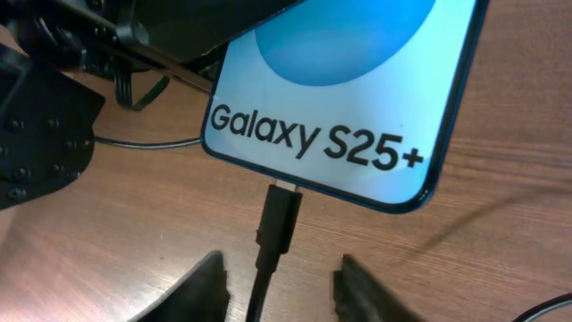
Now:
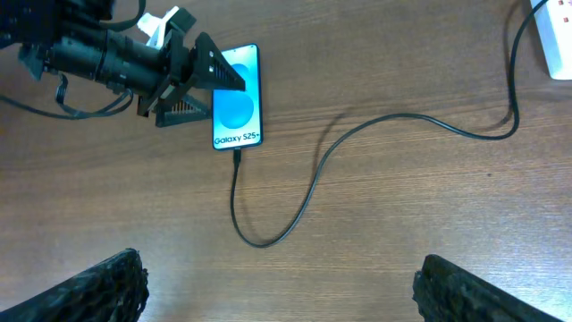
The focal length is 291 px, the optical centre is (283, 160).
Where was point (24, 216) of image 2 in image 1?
[137, 192]
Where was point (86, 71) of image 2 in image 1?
moved
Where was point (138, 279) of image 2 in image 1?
on the gripper
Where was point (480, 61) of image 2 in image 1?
out of view
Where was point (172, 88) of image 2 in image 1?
moved
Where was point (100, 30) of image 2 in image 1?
moved
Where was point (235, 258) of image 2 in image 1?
out of view
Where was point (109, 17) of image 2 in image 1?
moved
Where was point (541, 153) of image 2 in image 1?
out of view
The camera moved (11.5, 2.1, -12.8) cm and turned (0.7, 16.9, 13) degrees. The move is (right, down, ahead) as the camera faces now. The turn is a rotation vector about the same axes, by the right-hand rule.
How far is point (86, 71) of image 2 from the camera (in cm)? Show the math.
In image 1: it moved, so can't triangulate
Estimated depth ≈ 28.0 cm
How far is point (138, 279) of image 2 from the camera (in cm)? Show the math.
In image 1: it moves with the camera, so can't triangulate
Estimated depth ≈ 9.3 cm
